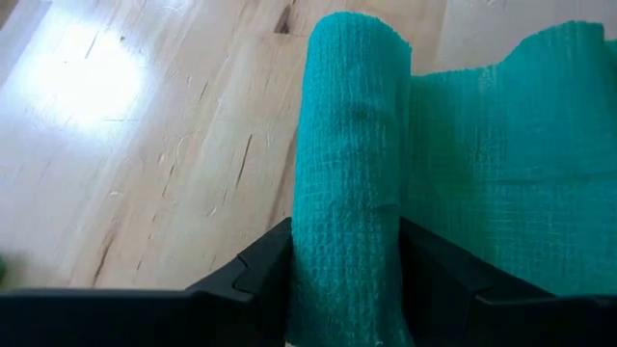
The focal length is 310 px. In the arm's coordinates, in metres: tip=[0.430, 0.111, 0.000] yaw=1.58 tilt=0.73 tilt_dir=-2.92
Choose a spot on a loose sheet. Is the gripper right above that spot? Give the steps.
Loose sheet: pixel (522, 165)
Where the gripper would land: (339, 230)
Offset right in the image ~ 0.062 m
Offset up in the image ~ 0.019 m
Image right, in the arm's axes = (cos(yaw), sin(yaw)) = (cos(1.58), sin(1.58)) = (-0.009, 1.000)
Image up, in the arm's axes = (-sin(yaw), cos(yaw)) = (-1.000, -0.009)
Move = offset right * image right + offset up * image up = 0.062 * (-0.009, 1.000) + 0.019 * (-1.000, -0.009) = (-0.020, 0.062) m
Target = tip + move = (0.430, 0.111) + (-0.020, 0.062) = (0.410, 0.173) m
Length of the move = sqrt((-0.020)**2 + 0.062**2) = 0.065 m
Lined up (within 0.02 m)? 0.065 >= 0.02, so no
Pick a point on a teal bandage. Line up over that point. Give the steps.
Teal bandage: pixel (352, 173)
Where the gripper would land: (339, 230)
Offset right in the image ~ 0.006 m
Offset up in the image ~ 0.010 m
Image right, in the arm's axes = (cos(yaw), sin(yaw)) = (cos(1.58), sin(1.58)) = (-0.009, 1.000)
Image up, in the arm's axes = (-sin(yaw), cos(yaw)) = (-1.000, -0.009)
Move = offset right * image right + offset up * image up = 0.006 * (-0.009, 1.000) + 0.010 * (-1.000, -0.009) = (-0.010, 0.006) m
Target = tip + move = (0.430, 0.111) + (-0.010, 0.006) = (0.420, 0.117) m
Length of the move = sqrt((-0.010)**2 + 0.006**2) = 0.012 m
Already lined up (within 0.02 m)? 0.012 < 0.02, so yes
